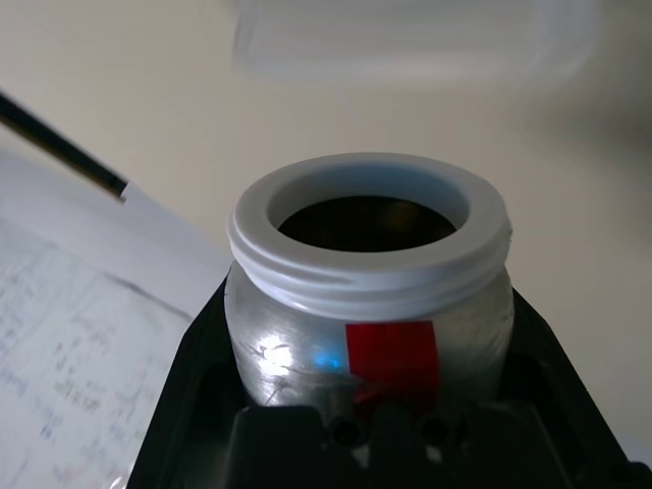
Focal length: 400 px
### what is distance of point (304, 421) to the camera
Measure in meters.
0.062 meters

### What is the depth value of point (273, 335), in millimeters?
73 millimeters

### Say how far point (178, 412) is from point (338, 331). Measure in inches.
1.3 inches

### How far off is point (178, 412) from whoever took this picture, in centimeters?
7.1 centimeters

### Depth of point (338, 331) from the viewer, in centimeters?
7.0 centimeters

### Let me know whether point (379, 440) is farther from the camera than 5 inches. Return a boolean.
false

